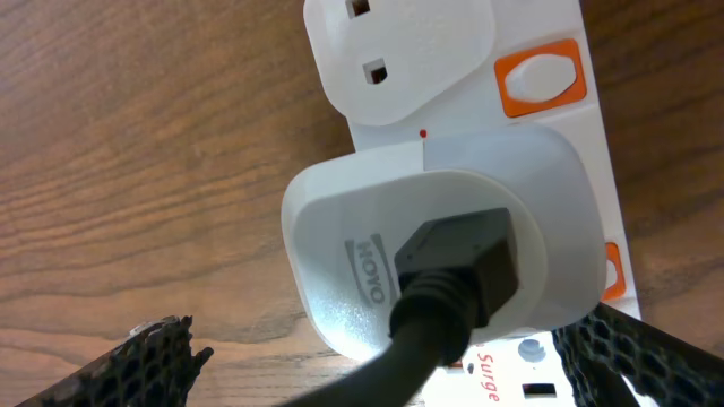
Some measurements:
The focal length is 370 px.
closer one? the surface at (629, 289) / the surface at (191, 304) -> the surface at (629, 289)
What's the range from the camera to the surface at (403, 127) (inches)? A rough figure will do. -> 4 inches
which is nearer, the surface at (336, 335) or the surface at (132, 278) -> the surface at (336, 335)
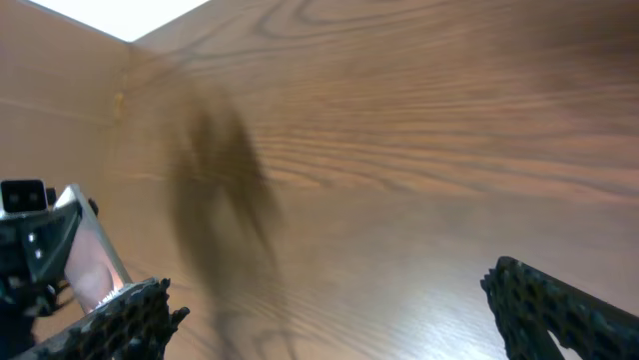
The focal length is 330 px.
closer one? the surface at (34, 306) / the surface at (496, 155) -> the surface at (496, 155)
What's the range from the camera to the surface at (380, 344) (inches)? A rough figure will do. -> 13 inches
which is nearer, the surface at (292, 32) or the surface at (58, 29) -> the surface at (292, 32)
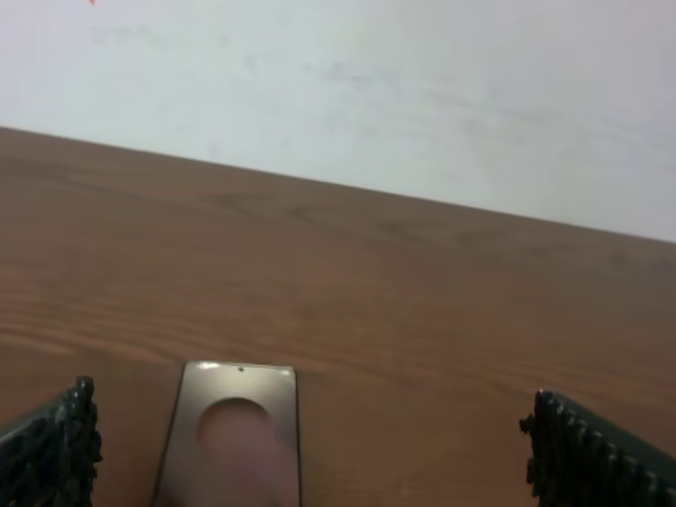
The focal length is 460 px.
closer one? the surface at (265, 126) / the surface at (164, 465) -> the surface at (164, 465)
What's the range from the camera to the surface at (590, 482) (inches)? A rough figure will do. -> 3 inches
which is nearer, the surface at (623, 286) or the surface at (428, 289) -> the surface at (428, 289)
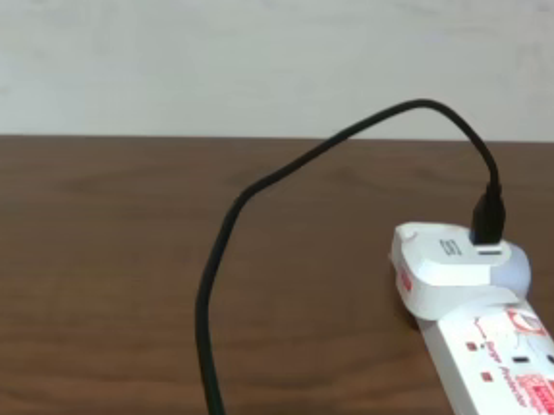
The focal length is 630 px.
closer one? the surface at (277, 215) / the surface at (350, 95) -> the surface at (277, 215)
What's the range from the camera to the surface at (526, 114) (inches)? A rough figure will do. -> 25 inches
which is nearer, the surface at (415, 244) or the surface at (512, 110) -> the surface at (415, 244)
